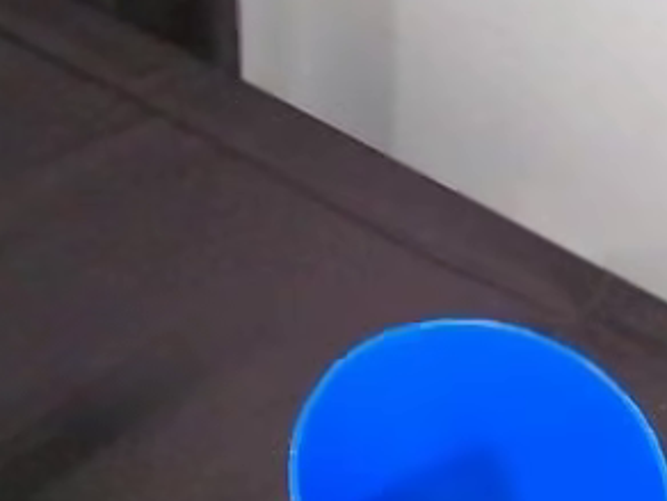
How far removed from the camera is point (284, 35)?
911mm

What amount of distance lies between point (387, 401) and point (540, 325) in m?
0.248

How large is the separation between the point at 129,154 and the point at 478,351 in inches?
14.08

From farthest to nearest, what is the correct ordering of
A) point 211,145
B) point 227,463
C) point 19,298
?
point 211,145, point 19,298, point 227,463

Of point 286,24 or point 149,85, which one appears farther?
point 286,24

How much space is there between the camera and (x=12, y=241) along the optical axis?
17.00 inches

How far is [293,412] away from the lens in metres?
0.362

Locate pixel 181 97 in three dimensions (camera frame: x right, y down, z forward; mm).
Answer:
(-87, -89, 529)

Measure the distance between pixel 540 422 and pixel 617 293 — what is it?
0.269 metres

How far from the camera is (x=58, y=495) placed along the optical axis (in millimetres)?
330

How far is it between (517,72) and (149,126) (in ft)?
1.151

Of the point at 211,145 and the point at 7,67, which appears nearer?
the point at 211,145

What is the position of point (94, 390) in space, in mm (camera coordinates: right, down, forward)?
(-95, 56, 367)

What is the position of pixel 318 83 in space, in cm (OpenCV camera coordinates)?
(-1.4, -16.7, 91.0)

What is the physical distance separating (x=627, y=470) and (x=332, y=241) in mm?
295

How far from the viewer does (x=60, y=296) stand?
40.6cm

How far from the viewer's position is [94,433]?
35.2cm

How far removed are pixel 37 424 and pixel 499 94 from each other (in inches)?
20.45

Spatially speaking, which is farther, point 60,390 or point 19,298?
point 19,298

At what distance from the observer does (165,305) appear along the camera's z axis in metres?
0.404

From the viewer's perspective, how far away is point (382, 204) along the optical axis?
463 millimetres

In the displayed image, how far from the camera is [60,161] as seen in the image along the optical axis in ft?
1.573

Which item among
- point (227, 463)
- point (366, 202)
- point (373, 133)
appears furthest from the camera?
point (373, 133)
